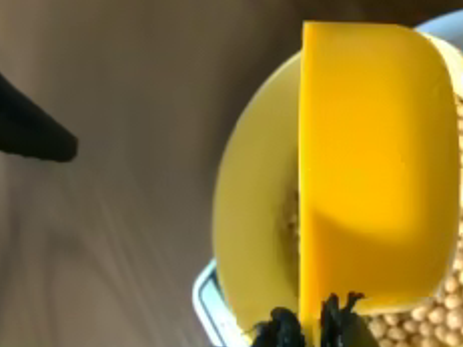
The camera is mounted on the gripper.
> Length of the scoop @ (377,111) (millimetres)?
56 mm
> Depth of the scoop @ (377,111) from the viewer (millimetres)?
125 mm
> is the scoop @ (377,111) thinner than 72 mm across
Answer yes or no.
Yes
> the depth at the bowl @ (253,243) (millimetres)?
228 mm
